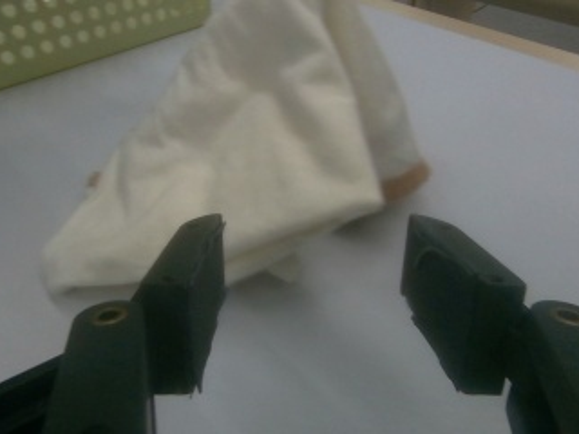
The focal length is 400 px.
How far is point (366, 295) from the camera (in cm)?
17.7
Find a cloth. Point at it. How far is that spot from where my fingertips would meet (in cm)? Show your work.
Where the fingertips would meet: at (311, 240), depth ≈ 11.2 cm
Cloth: at (270, 143), depth ≈ 14.9 cm
Ahead = object depth − fingertip depth = 14.9 − 11.2 = 3.7 cm
Right of the fingertips ≈ -1.2 cm
Down from the fingertips ≈ -3.4 cm
Straight-line distance = √(ahead² + right² + down²) = √(3.7² + (-1.2)² + (-3.4)²) = 5.2 cm
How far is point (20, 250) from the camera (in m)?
0.195
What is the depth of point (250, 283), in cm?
18.2
